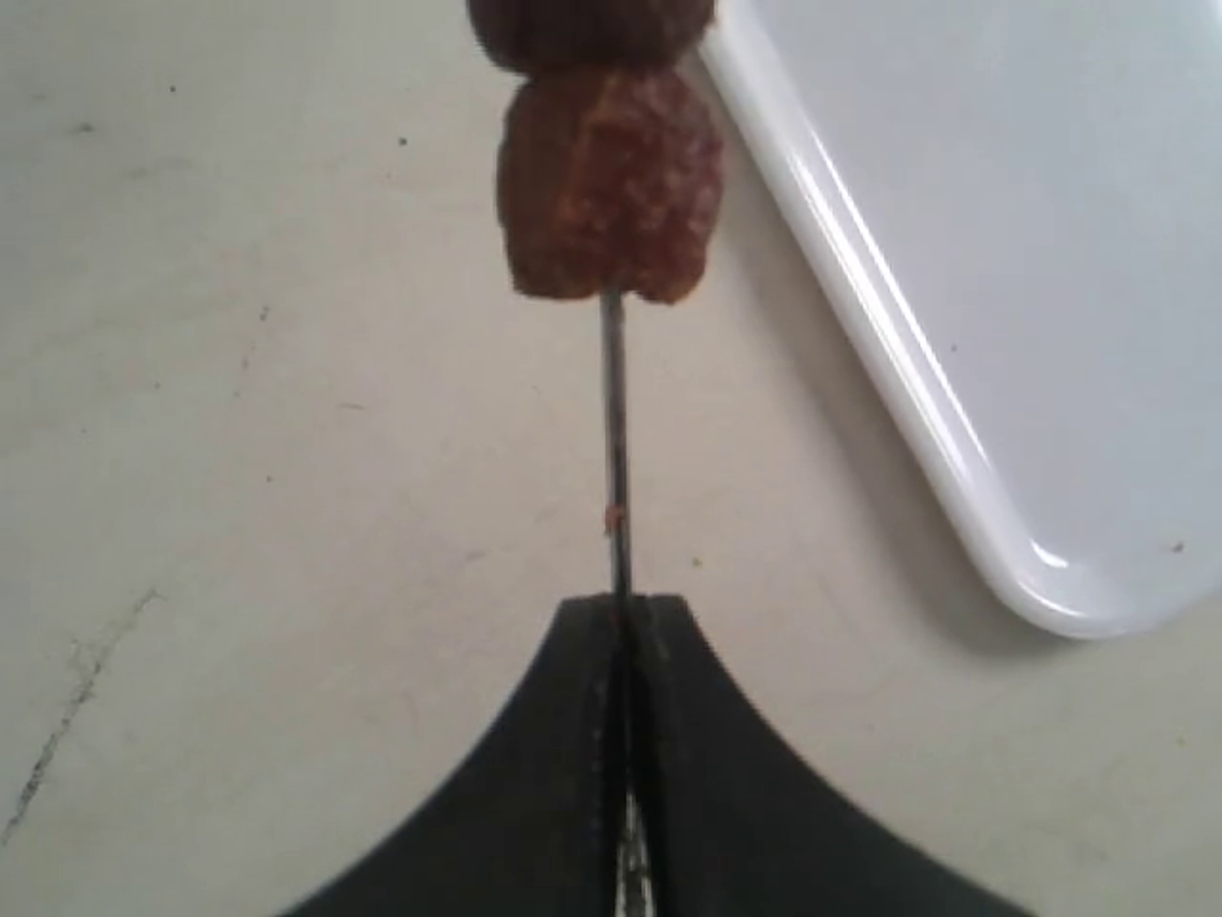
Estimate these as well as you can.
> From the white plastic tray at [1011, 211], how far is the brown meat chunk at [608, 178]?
Around 0.173 m.
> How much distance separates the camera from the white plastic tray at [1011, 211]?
Around 0.234 m.
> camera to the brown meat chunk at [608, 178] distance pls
Around 0.095 m.
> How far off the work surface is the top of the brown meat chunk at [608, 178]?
Around 0.134 m.
